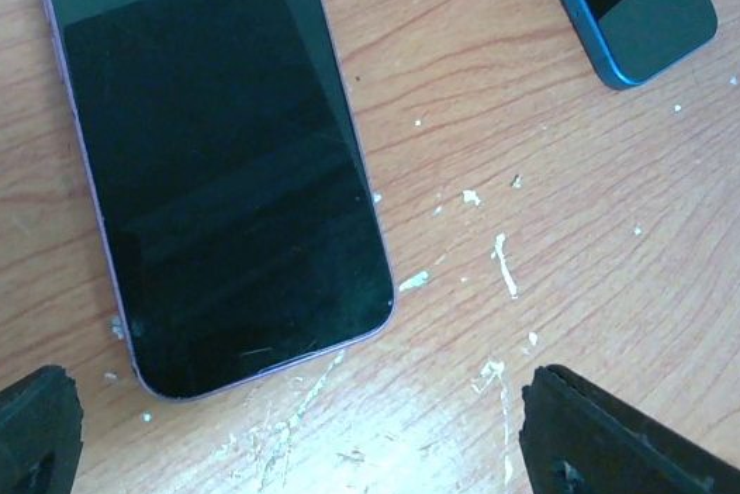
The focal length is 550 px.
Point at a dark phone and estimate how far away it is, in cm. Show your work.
Location: (200, 66)
Edge pixels: (80, 135), (338, 72)
Size in pixels = √((338 − 80)² + (135 − 72)²) = 266 px
True size ≈ 7.0 cm
Distance from the camera = focal length × true size ÷ size in pixels = 550 × 7.0 ÷ 266 = 14.5 cm
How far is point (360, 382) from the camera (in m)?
0.150
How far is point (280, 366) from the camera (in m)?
0.136
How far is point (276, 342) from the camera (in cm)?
13.5
